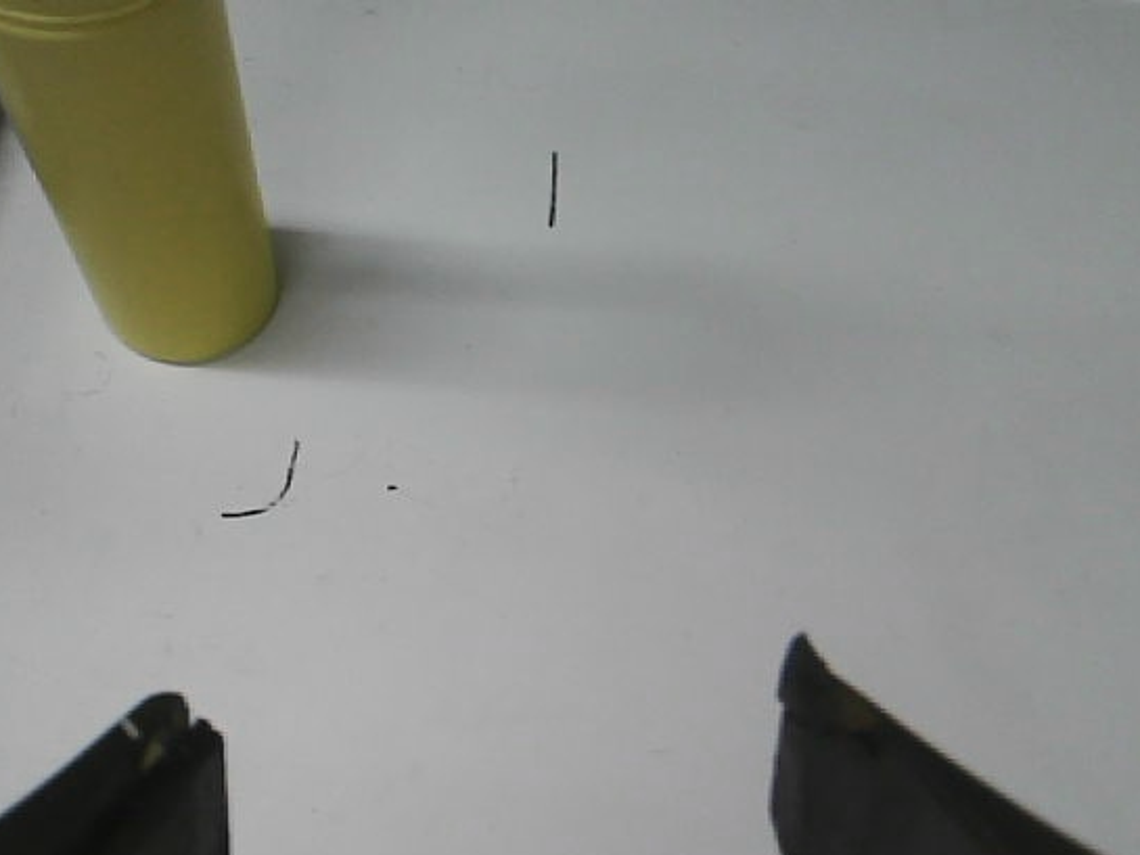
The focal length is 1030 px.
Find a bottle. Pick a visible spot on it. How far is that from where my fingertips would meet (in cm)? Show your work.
Where the fingertips would meet: at (499, 760), depth ≈ 11.7 cm
Bottle: at (118, 93), depth ≈ 25.5 cm
Ahead = object depth − fingertip depth = 25.5 − 11.7 = 13.8 cm
Right of the fingertips ≈ -9.0 cm
Down from the fingertips ≈ -12.6 cm
Distance = √(ahead² + right² + down²) = √(13.8² + (-9.0)² + (-12.6)²) = 20.7 cm
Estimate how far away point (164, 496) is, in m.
0.34
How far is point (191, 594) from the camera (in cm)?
32.7
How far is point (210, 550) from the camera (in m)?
0.33
